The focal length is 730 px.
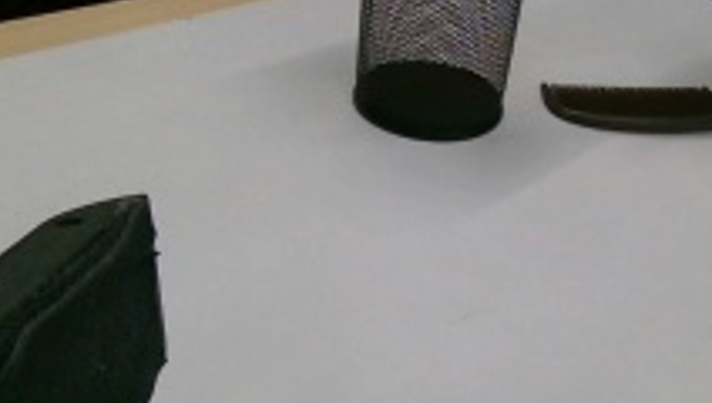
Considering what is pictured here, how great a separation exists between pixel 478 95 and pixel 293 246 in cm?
13.2

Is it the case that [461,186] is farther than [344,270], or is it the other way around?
[461,186]

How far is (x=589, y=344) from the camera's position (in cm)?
26.0

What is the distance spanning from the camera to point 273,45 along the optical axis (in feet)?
1.52

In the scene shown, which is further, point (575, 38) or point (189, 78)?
point (575, 38)

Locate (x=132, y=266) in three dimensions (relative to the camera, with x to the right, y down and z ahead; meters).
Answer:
(-0.027, 0.008, 0.092)

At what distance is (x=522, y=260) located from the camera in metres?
0.30

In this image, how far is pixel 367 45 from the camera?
0.37 metres

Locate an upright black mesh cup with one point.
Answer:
(441, 15)

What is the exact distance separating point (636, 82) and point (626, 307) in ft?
0.73

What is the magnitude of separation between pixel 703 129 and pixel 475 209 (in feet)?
0.56

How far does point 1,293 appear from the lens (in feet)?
0.24

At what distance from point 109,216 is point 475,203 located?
25.4cm

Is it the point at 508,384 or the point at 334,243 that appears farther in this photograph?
the point at 334,243

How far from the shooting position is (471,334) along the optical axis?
0.860 ft

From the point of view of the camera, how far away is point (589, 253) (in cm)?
30.5

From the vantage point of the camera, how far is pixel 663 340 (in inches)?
10.35

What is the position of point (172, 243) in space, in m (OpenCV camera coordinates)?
(-0.072, 0.017, 0.297)
